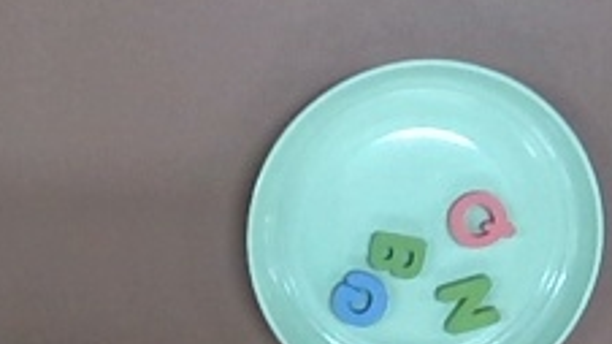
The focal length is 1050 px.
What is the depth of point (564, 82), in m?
0.585
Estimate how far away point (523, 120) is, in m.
0.581
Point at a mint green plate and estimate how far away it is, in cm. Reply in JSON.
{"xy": [418, 128], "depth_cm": 58.9}
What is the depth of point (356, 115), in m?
0.584
